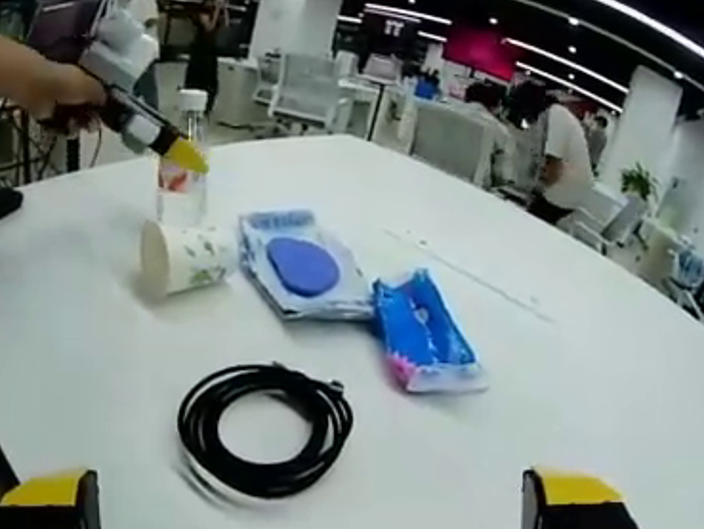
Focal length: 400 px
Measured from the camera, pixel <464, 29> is 2.831m away.
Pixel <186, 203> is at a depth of 0.430m.
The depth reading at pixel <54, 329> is 0.276m.
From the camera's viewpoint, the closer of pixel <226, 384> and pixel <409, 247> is pixel <226, 384>.
